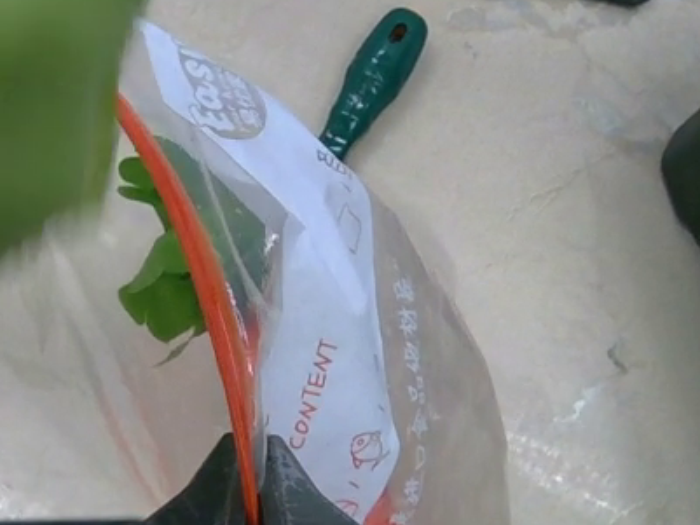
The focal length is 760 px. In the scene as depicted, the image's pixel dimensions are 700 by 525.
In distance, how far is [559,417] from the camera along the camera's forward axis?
1.166 ft

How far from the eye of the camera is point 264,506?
10.0cm

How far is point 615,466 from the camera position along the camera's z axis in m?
0.353

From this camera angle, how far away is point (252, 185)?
0.522 ft

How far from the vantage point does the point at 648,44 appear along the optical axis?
387mm

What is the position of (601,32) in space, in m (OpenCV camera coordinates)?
(0.122, -0.113, 0.387)

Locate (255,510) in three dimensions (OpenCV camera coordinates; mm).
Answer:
(-13, 33, 99)

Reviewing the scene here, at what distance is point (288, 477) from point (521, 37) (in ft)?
1.058

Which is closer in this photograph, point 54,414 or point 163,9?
point 54,414

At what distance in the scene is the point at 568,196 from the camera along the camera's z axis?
373 mm

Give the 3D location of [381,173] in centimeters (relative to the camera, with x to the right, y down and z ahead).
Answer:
(1.4, -4.3, 37.0)

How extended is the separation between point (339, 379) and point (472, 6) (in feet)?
0.906

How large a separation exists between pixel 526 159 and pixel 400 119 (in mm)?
63

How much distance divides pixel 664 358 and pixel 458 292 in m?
0.097

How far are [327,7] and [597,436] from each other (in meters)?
0.242

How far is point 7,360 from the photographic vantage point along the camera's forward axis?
347mm

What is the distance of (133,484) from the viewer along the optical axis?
34.1 cm

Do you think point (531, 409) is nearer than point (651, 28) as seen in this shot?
Yes

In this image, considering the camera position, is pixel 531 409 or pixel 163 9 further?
pixel 163 9

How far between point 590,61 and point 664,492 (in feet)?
0.670

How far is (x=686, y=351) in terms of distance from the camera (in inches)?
14.28
